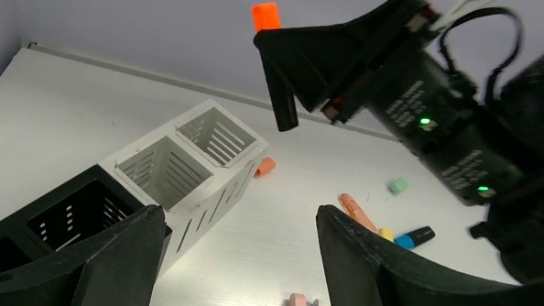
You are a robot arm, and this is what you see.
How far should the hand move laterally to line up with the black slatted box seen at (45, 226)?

Left by 18.5 centimeters

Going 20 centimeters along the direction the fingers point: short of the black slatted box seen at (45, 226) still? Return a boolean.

False

